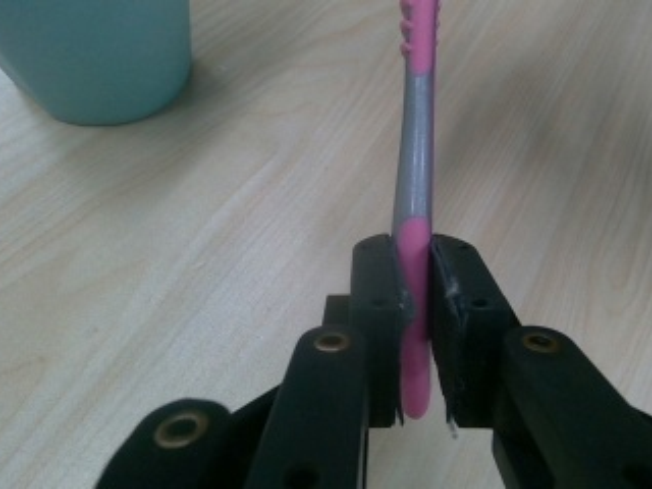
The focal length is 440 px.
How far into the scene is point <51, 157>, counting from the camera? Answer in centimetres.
18.3 centimetres
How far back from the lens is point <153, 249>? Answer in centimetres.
17.1 centimetres
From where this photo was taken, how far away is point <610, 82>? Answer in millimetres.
253 millimetres
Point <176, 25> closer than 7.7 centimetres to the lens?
no
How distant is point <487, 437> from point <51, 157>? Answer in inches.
7.7 inches
